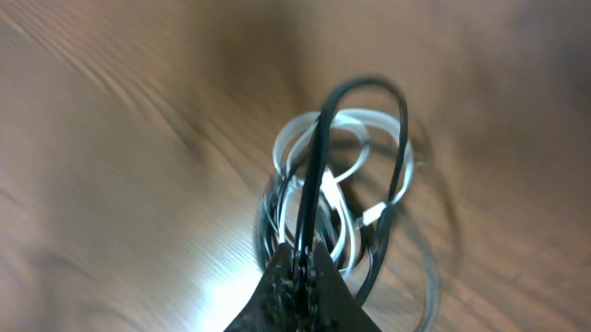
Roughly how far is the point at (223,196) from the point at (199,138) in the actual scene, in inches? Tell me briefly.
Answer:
distance from the point at (223,196) to the point at (199,138) is roughly 2.6 in
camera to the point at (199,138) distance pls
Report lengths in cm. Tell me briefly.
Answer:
From the lens, the point at (199,138) is about 31.1 cm away.
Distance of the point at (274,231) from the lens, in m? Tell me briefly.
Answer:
The estimated depth of the point at (274,231) from the camera is 0.274 m.
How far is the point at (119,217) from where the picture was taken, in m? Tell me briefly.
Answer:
The point at (119,217) is at a depth of 0.328 m.
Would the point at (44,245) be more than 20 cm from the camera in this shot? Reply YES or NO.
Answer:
YES
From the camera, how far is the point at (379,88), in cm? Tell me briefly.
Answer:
The point at (379,88) sits 26.4 cm from the camera.
